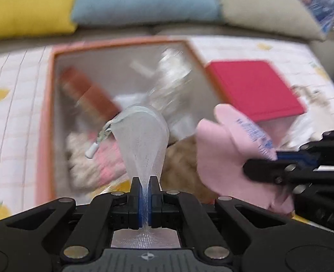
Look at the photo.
far object the red box at pixel x=256, y=91 vs the open orange box at pixel x=47, y=116: The red box.
depth at the pink cloth at pixel x=223, y=149: 19.6 centimetres.
farther from viewpoint point x=90, y=246 vs point x=24, y=1: Point x=24, y=1.
farther item, point x=188, y=165 vs point x=207, y=40: Point x=207, y=40.
farther item, point x=156, y=0 vs point x=289, y=136: Point x=156, y=0.
point x=305, y=41 distance to camera: 75.9 centimetres.
Euclidean distance the open orange box at pixel x=47, y=116 to point x=305, y=41: 90.9 centimetres.
